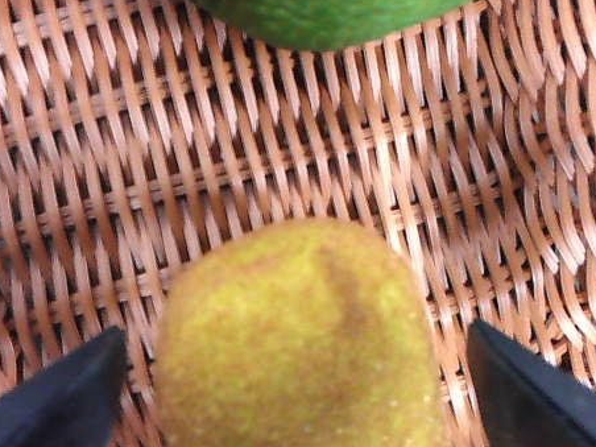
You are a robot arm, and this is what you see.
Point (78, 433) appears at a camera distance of 103 mm.
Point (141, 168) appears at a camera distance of 143 mm.
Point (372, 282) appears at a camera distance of 106 mm.
